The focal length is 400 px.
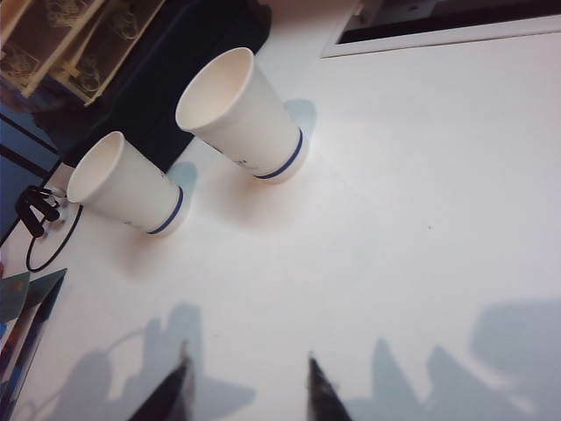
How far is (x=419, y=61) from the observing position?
0.300 metres

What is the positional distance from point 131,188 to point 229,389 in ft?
0.594

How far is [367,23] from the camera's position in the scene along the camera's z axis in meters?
0.367

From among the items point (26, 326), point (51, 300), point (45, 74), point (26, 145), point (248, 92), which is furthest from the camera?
point (26, 145)

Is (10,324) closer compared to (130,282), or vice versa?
(130,282)

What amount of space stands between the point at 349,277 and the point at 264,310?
2.54 inches

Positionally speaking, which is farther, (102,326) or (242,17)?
(242,17)

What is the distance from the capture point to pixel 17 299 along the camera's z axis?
1.426 ft

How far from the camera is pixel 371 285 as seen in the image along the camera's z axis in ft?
0.753

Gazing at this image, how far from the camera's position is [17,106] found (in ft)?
1.963

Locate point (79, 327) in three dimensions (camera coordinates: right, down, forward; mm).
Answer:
(-203, 116, 394)

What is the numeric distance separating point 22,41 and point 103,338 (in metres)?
0.287

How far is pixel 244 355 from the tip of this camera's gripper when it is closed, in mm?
173

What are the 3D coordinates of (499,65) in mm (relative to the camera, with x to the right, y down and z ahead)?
(136, -91, 255)

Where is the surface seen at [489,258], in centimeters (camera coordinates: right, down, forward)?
(10.1, 2.4, 19.9)

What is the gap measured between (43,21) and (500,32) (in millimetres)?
397

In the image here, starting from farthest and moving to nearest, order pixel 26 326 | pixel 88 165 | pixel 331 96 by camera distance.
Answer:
pixel 26 326 > pixel 88 165 > pixel 331 96

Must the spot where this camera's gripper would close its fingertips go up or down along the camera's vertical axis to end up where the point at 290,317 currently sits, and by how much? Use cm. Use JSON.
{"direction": "down", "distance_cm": 3.1}

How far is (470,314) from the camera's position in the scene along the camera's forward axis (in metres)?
0.191

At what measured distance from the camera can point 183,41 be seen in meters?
0.414

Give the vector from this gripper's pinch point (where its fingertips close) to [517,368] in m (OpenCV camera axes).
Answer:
(0.107, 0.031, 0.074)

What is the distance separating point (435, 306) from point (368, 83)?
0.192 m

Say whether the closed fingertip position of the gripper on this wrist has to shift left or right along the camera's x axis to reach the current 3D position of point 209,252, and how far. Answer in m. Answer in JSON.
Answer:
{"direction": "left", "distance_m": 0.054}

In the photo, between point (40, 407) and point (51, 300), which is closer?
point (40, 407)

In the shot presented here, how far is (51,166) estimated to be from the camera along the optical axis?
2.450 meters

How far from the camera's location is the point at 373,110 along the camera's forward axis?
0.994 ft

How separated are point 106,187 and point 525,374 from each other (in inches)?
11.80
